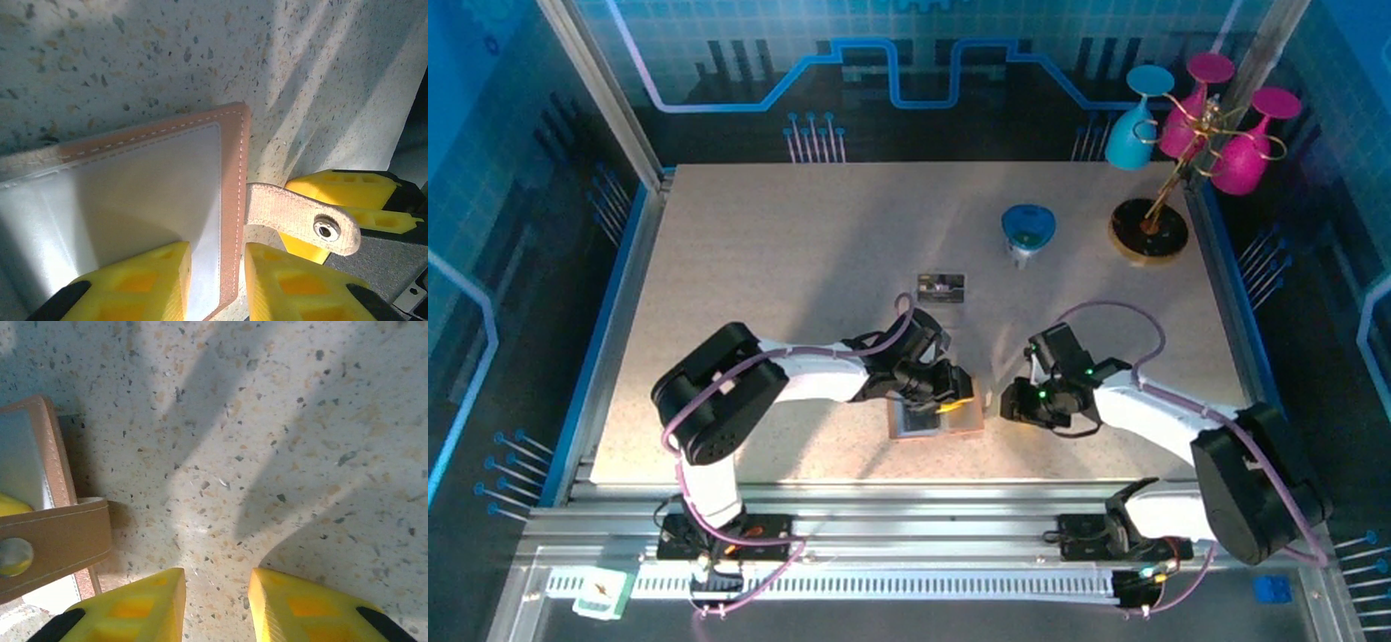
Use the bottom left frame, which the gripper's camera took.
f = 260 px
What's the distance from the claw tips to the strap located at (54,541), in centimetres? 5.7 centimetres
